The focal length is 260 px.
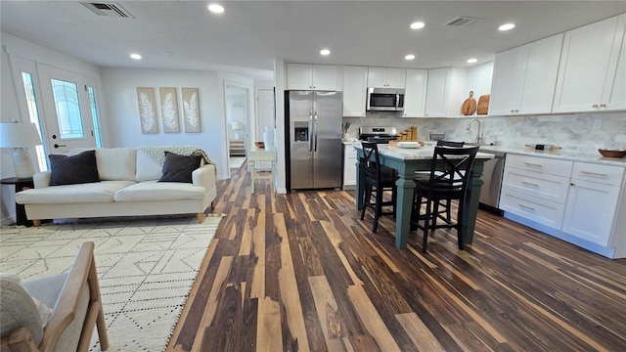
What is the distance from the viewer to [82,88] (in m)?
4.52

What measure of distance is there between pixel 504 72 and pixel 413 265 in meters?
3.28

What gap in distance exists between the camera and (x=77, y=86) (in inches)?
173

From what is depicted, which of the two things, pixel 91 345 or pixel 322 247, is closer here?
pixel 91 345

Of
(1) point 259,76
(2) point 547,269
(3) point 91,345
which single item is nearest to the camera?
(3) point 91,345

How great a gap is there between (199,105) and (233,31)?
9.27ft

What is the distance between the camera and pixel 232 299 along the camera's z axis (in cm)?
183

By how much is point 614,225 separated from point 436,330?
2.18 metres

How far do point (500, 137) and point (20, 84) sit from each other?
6762mm

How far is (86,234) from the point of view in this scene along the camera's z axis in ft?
9.43

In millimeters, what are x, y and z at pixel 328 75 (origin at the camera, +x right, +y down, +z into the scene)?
(272, -1801, 4680)

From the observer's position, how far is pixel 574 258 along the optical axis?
7.93 feet

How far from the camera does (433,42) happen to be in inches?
133

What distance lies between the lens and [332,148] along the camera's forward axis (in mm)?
4723

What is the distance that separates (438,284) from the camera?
2018mm

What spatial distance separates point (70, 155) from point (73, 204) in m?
0.83

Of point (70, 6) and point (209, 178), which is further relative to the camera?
point (209, 178)

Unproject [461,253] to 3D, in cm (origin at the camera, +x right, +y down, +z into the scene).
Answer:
(142, 74, 249)

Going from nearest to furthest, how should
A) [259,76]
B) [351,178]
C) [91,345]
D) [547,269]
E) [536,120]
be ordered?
[91,345] → [547,269] → [536,120] → [351,178] → [259,76]

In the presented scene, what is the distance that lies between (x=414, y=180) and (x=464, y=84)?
3301 mm

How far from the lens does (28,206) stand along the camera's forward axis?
293 centimetres

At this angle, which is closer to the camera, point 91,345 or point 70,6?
point 91,345

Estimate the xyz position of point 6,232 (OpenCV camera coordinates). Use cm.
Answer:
(-342, 63, 291)
